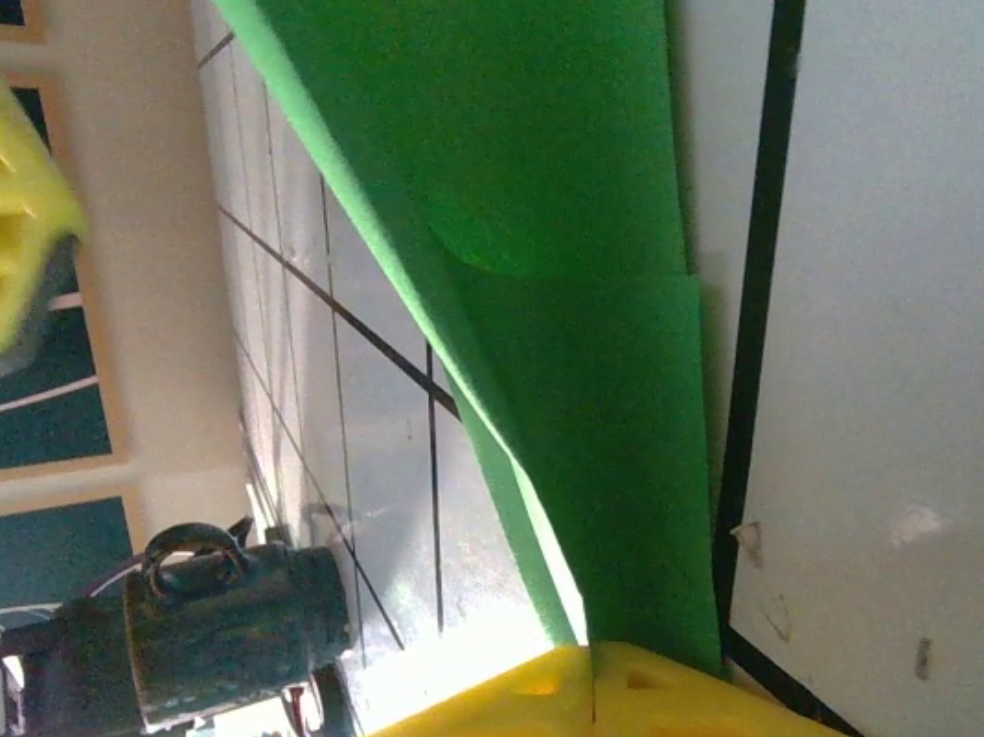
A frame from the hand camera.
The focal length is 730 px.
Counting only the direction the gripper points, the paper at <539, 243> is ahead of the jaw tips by 2 cm.
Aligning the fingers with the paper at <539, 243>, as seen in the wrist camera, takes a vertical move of 5 cm up.
